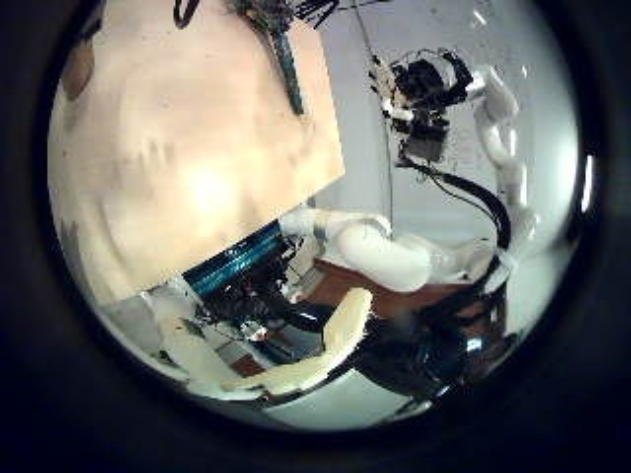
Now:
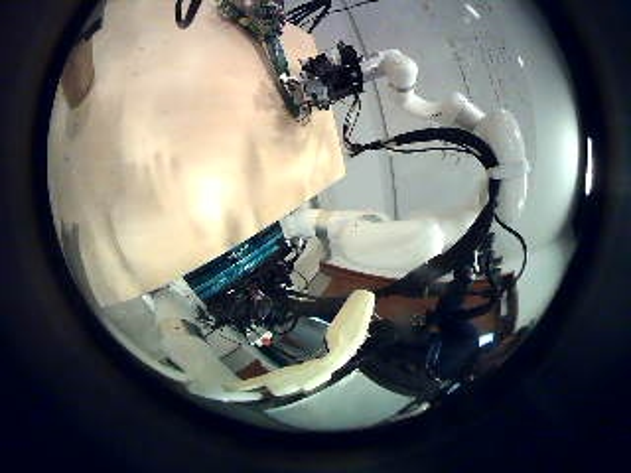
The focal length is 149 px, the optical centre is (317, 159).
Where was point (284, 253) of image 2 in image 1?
[281, 250]
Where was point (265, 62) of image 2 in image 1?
[270, 56]
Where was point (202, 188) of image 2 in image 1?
[201, 186]
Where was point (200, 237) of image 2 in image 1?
[198, 235]
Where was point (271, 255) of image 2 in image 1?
[268, 252]
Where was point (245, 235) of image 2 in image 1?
[244, 234]
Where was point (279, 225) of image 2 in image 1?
[277, 223]
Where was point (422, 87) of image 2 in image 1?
hidden
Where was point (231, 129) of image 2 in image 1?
[232, 125]
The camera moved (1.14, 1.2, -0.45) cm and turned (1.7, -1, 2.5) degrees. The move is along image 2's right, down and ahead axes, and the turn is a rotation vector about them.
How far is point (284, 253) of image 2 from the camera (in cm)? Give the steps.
Match in image 1: (281, 250)
Lens distortion: too large to triangulate
Depth ~ 45.3 cm
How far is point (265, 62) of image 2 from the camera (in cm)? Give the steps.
Match in image 1: (270, 56)
Lens distortion: too large to triangulate
Depth ~ 41.4 cm
